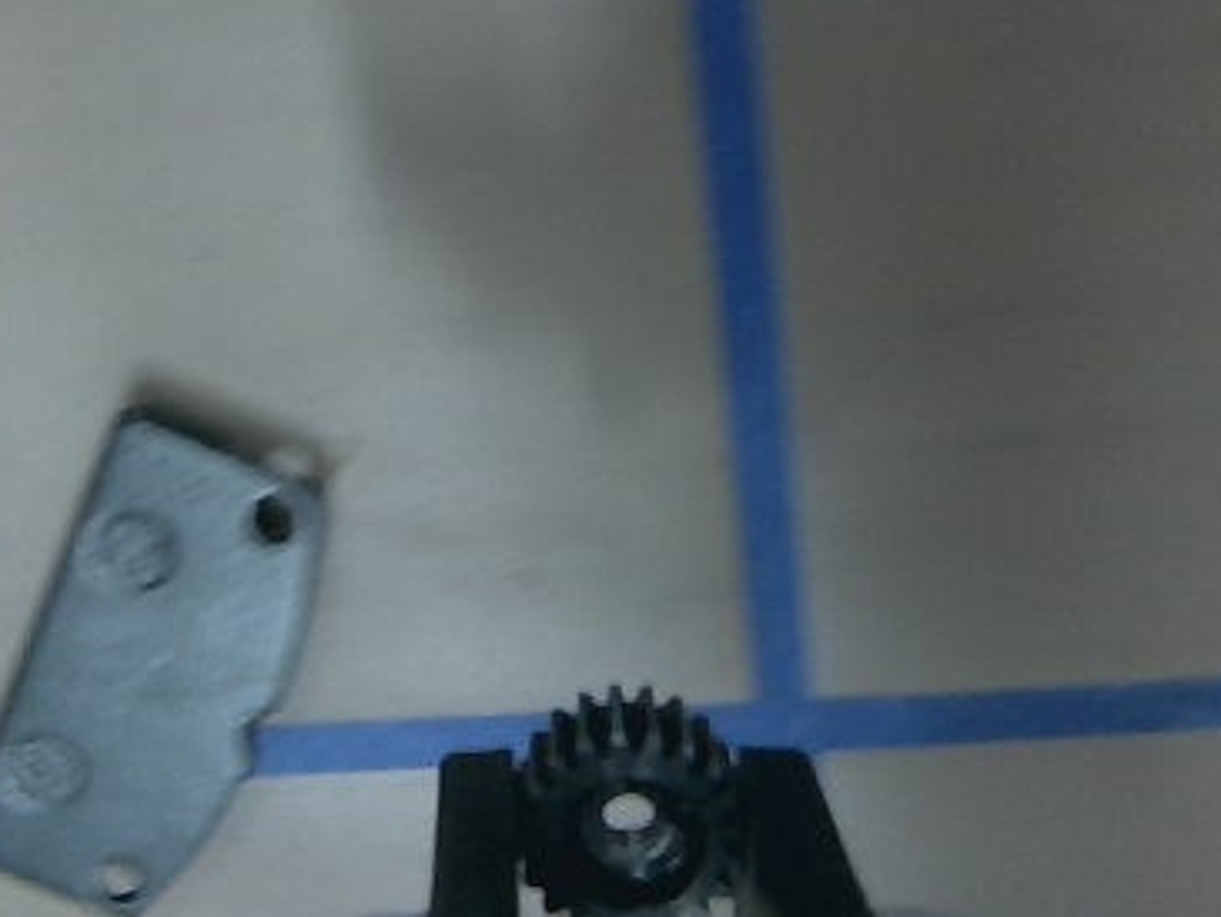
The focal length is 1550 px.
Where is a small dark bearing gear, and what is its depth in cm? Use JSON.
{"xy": [623, 784], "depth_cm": 14.9}
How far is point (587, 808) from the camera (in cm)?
14.6
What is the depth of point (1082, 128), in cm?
23.3
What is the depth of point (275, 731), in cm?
26.7
